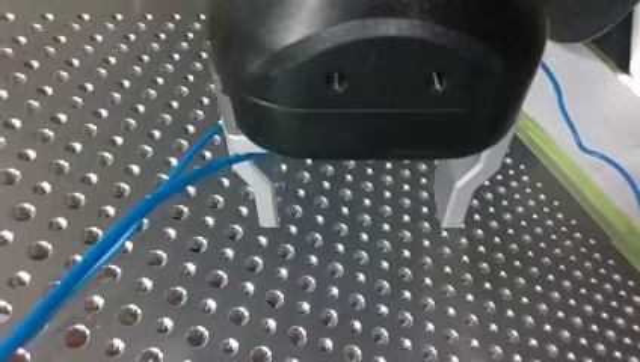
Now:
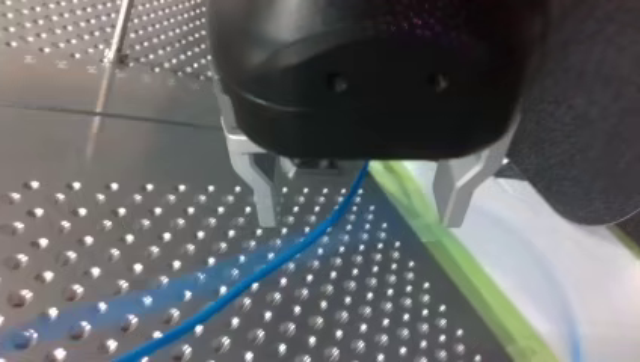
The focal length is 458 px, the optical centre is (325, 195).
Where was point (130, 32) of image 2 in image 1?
out of view
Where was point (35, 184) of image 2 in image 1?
[150, 16]
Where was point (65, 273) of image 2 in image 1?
[200, 77]
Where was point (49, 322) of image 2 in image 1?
[204, 106]
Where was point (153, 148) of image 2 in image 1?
out of view
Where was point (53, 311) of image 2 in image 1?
[204, 100]
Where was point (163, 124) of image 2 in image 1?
out of view
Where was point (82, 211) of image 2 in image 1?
[191, 36]
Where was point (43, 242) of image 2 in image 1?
[176, 56]
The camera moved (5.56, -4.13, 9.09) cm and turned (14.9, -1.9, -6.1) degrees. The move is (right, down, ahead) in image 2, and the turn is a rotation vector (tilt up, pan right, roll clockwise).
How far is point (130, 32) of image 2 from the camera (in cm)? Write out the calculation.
Match in image 1: out of view, so can't triangulate
Depth ≈ 40.6 cm
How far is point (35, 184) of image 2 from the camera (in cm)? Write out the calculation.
Match in image 1: (150, 16)
Lens distortion: small
With the camera's turn undone = (150, 16) rotated by (-14.9, 1.9, 6.1) degrees = (191, 129)
Disparity in x = 191 − 35 = 156 px
Pixels from centre = 191 − 325 = -134 px
Depth = (focal length × move right − pixels from centre × move ahead) ÷ disparity = (458 × 5.56 − (-134) × 9.09) ÷ 156 = (2546.48 − (-1218.06)) ÷ 156 = 3764.54 ÷ 156 = 24.1 cm
